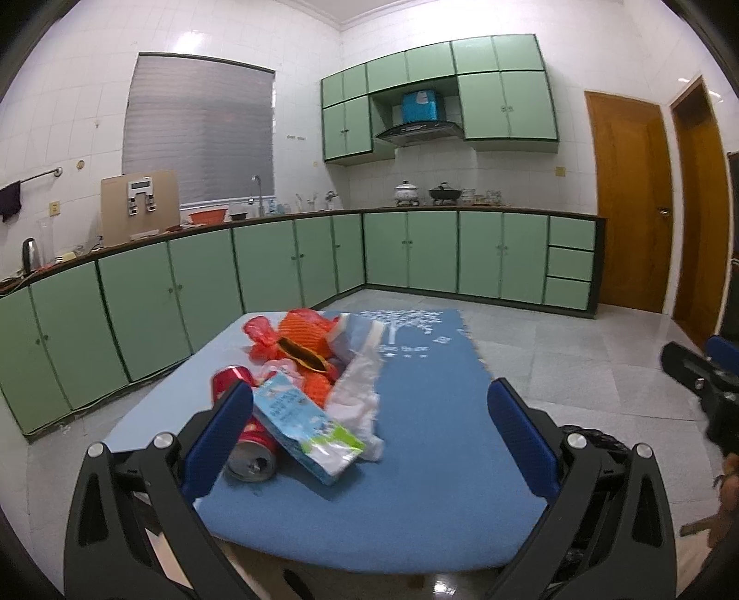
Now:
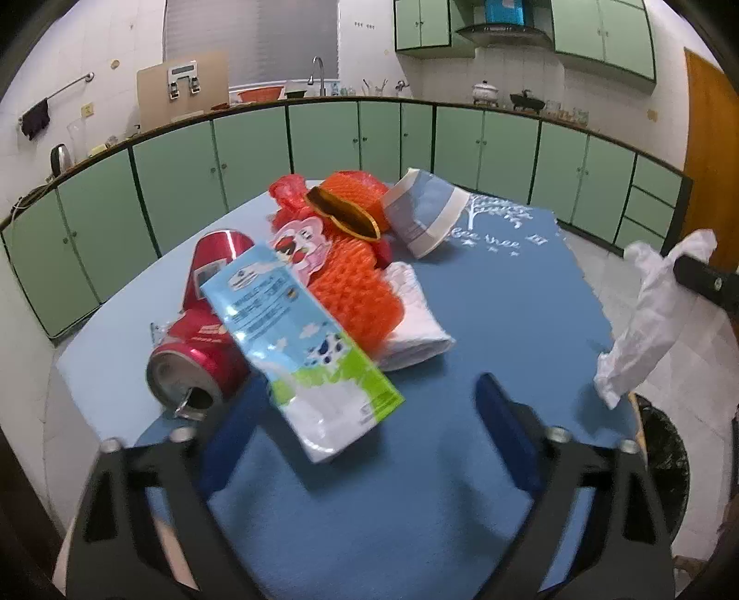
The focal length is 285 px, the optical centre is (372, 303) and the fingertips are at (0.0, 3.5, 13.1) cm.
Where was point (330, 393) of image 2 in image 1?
[330, 447]
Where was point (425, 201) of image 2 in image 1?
[355, 334]
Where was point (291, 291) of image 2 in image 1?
[301, 400]
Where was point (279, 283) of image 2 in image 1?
[293, 396]
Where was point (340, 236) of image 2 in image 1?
[306, 371]
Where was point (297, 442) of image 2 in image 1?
[314, 477]
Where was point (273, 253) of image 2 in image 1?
[285, 380]
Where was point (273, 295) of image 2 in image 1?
[291, 402]
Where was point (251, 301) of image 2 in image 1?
[279, 405]
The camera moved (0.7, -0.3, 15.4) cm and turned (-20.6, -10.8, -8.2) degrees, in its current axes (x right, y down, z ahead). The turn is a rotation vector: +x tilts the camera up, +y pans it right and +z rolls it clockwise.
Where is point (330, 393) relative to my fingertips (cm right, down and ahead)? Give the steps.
Match in image 1: (330, 447)
Lens distortion: too large to triangulate
Depth by eye: about 12.1 cm
Right of the camera: about -1.9 cm
Down from the camera: about 4.0 cm
From the fingertips = (right, down, depth) - fingertips = (-1.9, 4.0, 12.1) - (0.0, 3.5, 13.1) = (-1.9, 0.5, -1.0) cm
Between the fingers? yes
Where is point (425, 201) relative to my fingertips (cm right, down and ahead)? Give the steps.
Match in image 1: (355, 334)
Lens distortion: too large to triangulate
Depth by eye: about 27.6 cm
Right of the camera: about 5.4 cm
Down from the camera: about -10.5 cm
From the fingertips = (right, down, depth) - fingertips = (5.4, -10.5, 27.6) - (0.0, 3.5, 13.1) = (5.4, -14.0, 14.5) cm
Between the fingers? no
